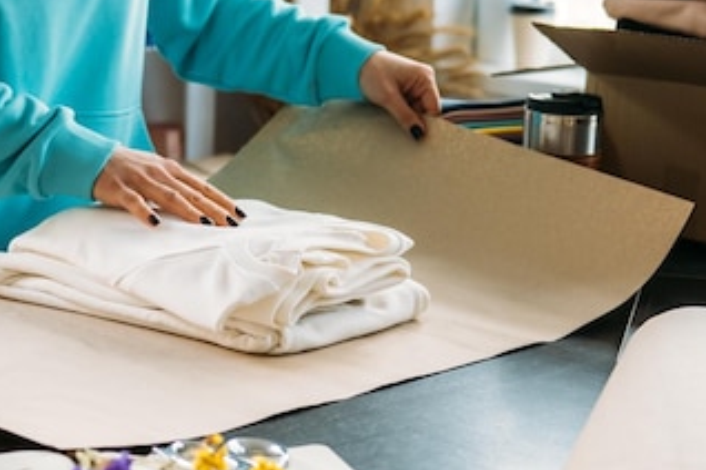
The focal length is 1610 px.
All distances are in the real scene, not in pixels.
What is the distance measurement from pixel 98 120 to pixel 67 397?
64cm

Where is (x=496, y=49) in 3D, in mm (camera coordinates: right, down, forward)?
(259, -337, 2958)

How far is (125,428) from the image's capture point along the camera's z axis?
1.22m

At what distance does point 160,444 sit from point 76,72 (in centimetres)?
74

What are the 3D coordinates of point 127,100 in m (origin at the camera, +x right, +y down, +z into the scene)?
(-0.27, -0.16, 1.91)

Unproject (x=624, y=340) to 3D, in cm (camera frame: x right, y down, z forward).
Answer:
(26, 10, 155)

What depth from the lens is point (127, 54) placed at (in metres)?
1.87

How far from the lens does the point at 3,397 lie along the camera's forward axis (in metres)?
1.27

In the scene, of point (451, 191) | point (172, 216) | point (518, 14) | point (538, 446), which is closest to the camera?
point (538, 446)

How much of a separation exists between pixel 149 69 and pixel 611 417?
175cm

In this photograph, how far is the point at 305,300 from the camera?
1448mm

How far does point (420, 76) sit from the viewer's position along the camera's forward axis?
190cm

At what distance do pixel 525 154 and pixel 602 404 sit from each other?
705mm

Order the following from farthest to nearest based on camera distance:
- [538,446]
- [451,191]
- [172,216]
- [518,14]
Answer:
[518,14]
[451,191]
[172,216]
[538,446]

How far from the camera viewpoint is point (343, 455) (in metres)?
1.21

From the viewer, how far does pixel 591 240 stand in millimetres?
1738

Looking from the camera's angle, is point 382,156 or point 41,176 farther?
point 382,156

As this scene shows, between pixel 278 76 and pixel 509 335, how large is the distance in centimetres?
56

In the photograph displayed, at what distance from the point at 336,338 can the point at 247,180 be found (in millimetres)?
527

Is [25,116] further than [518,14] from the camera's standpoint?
No

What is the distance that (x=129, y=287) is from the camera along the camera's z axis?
57.7 inches

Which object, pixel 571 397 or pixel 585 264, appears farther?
pixel 585 264

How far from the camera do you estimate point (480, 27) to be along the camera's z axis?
296cm
